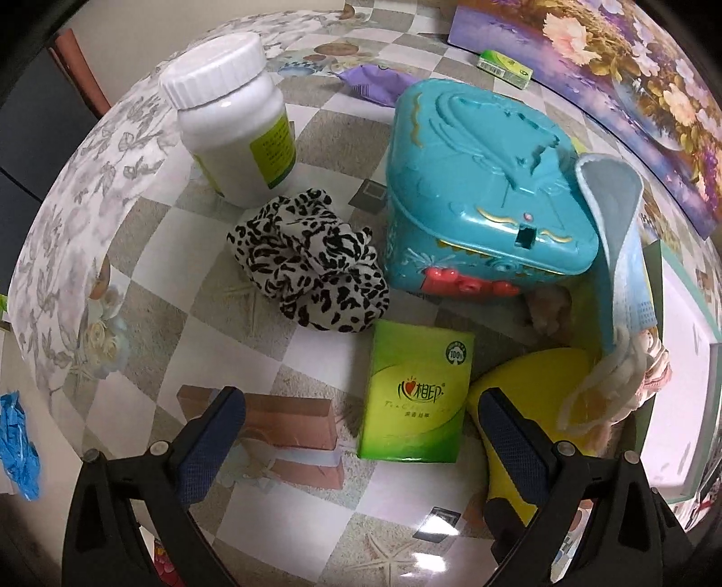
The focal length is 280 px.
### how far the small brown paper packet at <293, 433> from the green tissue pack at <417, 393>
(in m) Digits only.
0.069

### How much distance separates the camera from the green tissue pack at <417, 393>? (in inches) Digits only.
4.5

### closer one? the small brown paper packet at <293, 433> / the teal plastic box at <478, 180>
teal plastic box

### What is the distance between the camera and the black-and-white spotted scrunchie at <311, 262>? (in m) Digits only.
0.112

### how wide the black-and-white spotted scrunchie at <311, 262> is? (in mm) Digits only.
49

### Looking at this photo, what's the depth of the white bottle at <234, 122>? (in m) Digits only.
0.095

